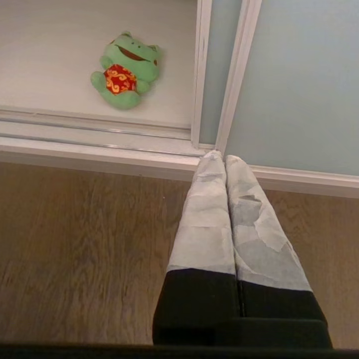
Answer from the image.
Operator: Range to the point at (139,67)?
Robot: about 71.6 centimeters
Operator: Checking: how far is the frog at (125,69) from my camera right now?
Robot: about 71.1 centimeters
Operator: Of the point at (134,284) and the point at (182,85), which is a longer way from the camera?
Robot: the point at (182,85)
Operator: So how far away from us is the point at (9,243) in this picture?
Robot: about 69.5 centimeters
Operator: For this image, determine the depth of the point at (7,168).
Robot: about 76.8 centimeters
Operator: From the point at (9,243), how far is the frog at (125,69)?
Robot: about 44.9 centimeters
